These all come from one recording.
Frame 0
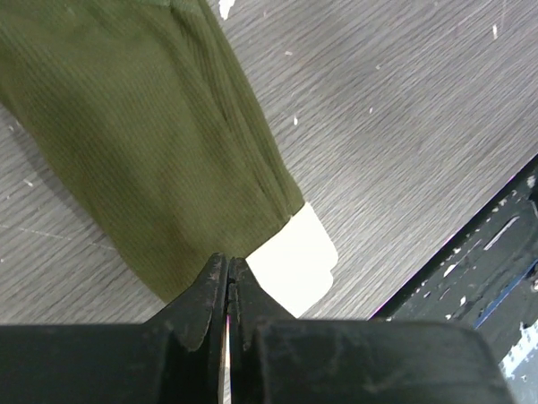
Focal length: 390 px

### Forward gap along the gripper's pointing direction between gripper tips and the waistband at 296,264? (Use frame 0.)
20 mm

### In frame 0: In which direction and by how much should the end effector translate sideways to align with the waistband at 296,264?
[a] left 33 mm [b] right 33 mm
b

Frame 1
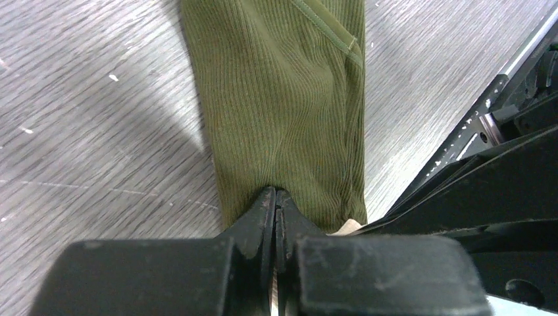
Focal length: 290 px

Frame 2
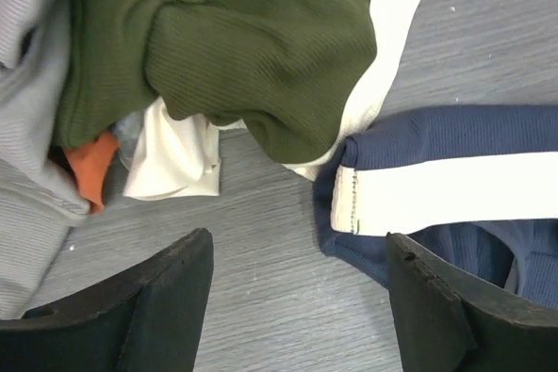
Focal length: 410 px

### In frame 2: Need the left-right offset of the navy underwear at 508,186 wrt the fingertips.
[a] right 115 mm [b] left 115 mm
a

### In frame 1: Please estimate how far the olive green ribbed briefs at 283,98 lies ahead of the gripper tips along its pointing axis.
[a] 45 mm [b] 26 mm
b

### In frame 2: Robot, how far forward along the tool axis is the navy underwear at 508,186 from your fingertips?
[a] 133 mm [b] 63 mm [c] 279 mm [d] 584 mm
b

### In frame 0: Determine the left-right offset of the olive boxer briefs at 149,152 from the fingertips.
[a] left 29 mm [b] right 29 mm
a

